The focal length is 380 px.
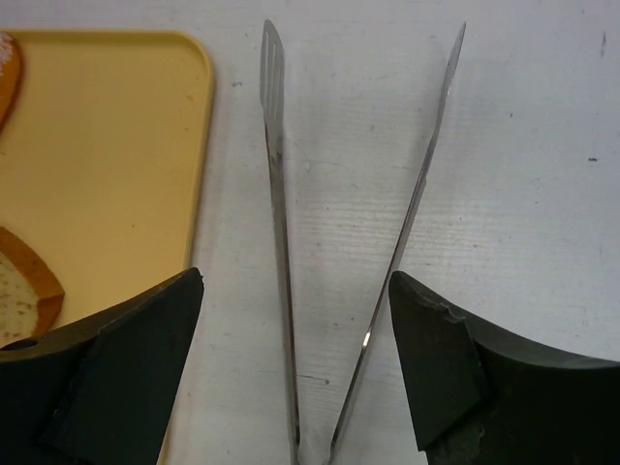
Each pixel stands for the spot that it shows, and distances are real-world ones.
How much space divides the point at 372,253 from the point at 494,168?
88 mm

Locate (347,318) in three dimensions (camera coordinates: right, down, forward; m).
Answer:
(0.023, 0.049, 0.231)

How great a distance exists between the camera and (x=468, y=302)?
0.220 meters

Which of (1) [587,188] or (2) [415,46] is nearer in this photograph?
(1) [587,188]

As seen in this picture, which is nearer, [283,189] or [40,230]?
[283,189]

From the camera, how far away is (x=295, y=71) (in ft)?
0.818

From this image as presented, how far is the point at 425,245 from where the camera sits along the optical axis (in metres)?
0.227

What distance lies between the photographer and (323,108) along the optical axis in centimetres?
24.4

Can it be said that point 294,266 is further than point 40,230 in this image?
No

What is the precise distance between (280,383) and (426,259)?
11.7 centimetres

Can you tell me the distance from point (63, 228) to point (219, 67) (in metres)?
0.157

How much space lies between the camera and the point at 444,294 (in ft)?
0.732

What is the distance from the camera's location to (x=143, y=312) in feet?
0.332

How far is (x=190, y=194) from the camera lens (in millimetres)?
253

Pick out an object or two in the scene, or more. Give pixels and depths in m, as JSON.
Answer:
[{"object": "slice", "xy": [24, 291], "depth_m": 0.239}, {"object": "tray", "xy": [107, 145], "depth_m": 0.266}]

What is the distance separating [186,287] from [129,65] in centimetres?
21.2

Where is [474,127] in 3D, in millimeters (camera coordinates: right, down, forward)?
(99, -67, 228)

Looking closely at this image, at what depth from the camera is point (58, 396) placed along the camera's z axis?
0.067 meters
